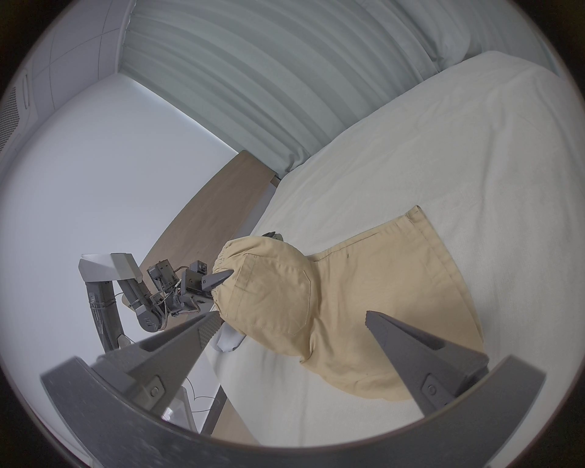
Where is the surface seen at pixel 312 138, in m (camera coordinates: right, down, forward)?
(0.160, -0.756, 1.120)

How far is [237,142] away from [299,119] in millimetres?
594

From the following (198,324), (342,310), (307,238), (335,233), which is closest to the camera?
(198,324)

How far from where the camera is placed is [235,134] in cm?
119.4

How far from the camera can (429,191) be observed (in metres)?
0.233

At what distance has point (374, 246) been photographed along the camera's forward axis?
0.265 metres

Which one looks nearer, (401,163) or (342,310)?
(342,310)

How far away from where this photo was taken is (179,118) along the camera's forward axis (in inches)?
42.25

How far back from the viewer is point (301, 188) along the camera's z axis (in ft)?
2.780

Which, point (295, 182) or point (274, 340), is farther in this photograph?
point (295, 182)

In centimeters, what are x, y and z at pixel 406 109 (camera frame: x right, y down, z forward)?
(49.4, -54.1, 46.9)

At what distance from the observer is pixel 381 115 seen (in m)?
0.647

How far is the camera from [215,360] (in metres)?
0.456

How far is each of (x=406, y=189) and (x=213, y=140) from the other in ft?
5.188

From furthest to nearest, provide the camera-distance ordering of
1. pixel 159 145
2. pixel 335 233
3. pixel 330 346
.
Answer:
pixel 159 145 > pixel 335 233 > pixel 330 346

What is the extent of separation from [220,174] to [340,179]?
0.999m

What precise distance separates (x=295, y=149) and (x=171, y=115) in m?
1.240

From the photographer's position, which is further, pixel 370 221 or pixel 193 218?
pixel 193 218

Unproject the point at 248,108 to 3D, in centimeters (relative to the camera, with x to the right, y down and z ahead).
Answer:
(-33.7, -98.7, 101.4)

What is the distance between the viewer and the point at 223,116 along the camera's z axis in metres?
1.079

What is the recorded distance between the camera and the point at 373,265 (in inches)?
9.87

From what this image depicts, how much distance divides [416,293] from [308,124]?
1.241 metres

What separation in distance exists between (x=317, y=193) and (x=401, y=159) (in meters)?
0.345
